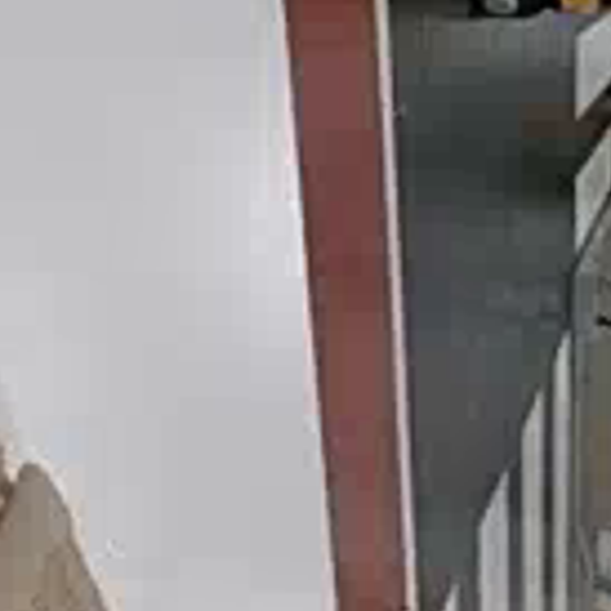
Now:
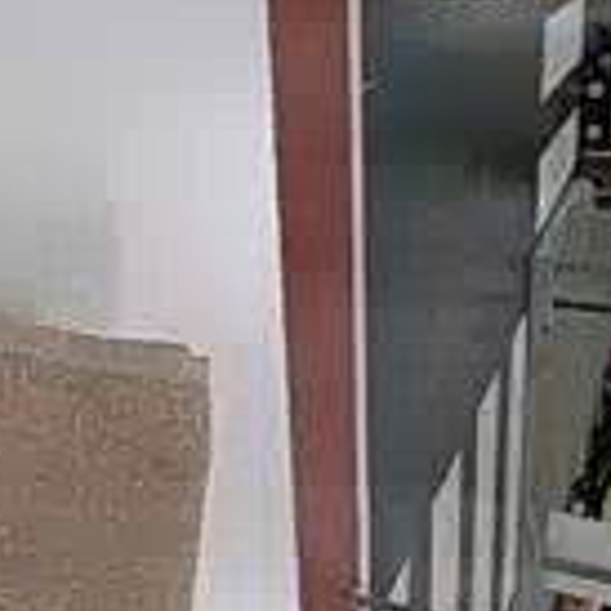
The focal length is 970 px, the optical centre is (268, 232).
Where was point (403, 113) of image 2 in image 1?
[436, 136]
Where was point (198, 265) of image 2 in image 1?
[225, 290]
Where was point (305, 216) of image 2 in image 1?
[340, 241]
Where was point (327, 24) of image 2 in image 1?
[356, 50]
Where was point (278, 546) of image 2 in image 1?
[312, 559]
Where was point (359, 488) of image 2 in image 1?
[403, 512]
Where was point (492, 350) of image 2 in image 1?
[534, 370]
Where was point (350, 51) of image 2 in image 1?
[380, 76]
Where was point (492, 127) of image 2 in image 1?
[528, 146]
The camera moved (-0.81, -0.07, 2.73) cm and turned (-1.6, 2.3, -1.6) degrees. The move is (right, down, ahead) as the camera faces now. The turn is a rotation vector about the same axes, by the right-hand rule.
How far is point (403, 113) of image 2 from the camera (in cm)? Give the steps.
Match in image 1: (436, 136)
Lens distortion: small
Without the rotation = (436, 136) rotated by (1.6, -2.3, 1.6) degrees = (400, 113)
Shift in x = 400 - 403 = -3 px, too small to triangulate
Estimated depth ~ 367.8 cm
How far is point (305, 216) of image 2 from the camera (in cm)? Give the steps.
Match in image 1: (340, 241)
Lens distortion: small
Without the rotation = (340, 241) rotated by (1.6, -2.3, 1.6) degrees = (301, 215)
Shift in x = 301 - 305 = -4 px, too small to triangulate
Estimated depth ~ 283.3 cm
